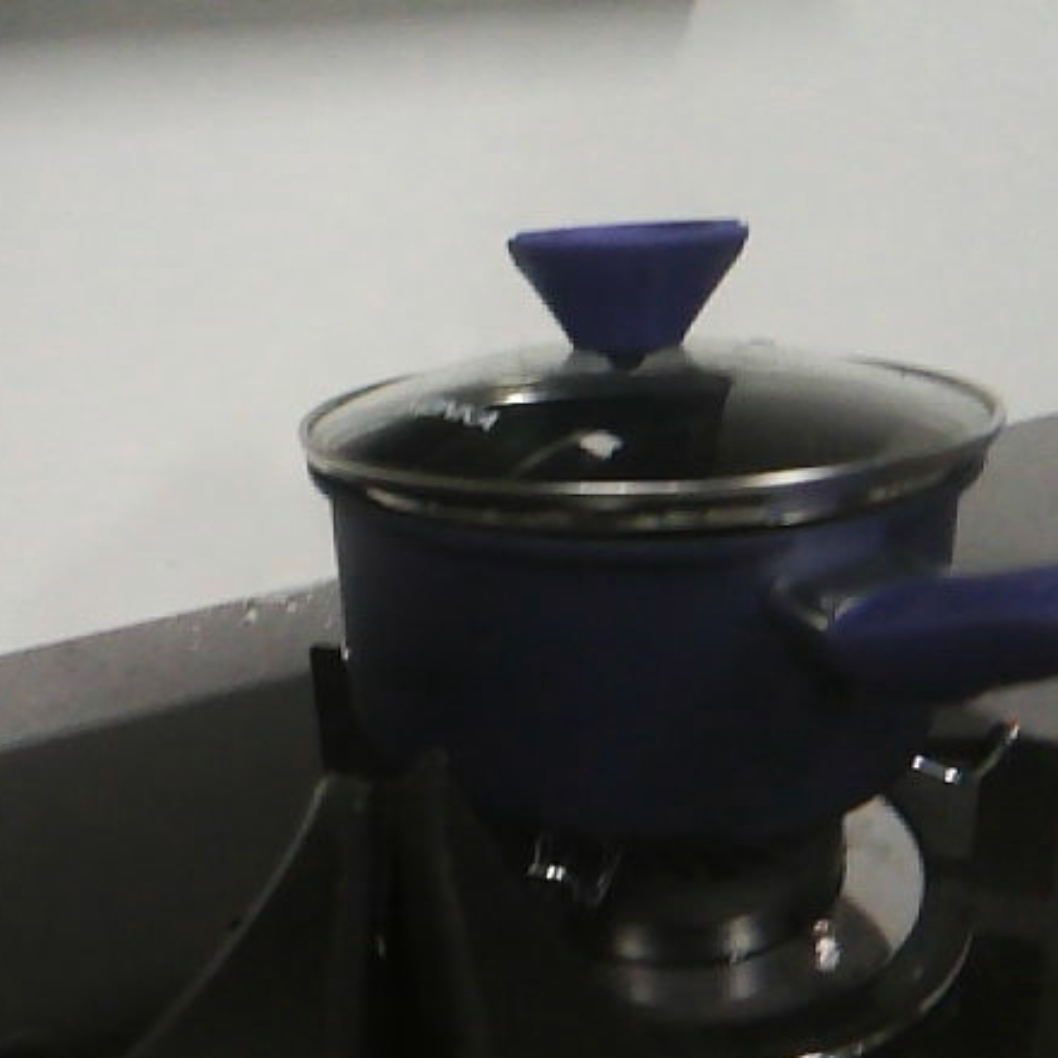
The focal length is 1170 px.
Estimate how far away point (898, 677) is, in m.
0.222
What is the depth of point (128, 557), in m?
0.544
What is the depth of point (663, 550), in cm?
23.6
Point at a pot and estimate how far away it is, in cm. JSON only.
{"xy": [651, 593], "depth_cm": 24.2}
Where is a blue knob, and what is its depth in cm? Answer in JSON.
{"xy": [622, 286], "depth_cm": 27.5}
